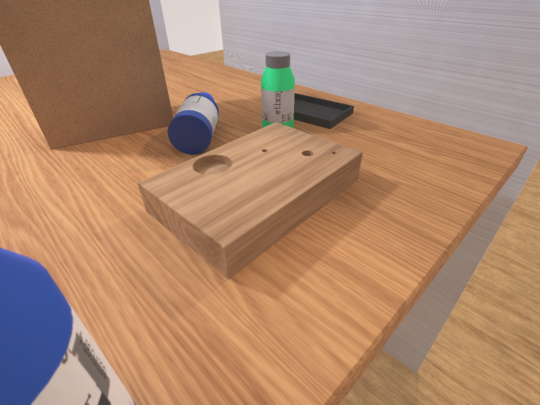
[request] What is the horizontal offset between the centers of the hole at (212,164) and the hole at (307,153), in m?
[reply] 0.091 m
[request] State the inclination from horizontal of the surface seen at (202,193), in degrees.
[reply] 0°
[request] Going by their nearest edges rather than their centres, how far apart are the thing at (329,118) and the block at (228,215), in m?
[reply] 0.084 m
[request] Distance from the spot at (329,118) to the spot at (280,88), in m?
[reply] 0.103 m
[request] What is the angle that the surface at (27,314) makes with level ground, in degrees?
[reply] 63°
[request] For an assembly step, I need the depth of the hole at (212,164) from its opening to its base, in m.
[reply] 0.009 m
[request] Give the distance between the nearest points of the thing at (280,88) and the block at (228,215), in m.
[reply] 0.037 m
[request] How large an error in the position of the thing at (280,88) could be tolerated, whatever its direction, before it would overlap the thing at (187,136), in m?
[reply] 0.057 m
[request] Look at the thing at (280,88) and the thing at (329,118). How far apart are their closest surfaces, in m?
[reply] 0.014 m
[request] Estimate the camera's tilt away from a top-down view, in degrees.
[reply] 53°
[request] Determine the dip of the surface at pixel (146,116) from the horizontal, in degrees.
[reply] 90°
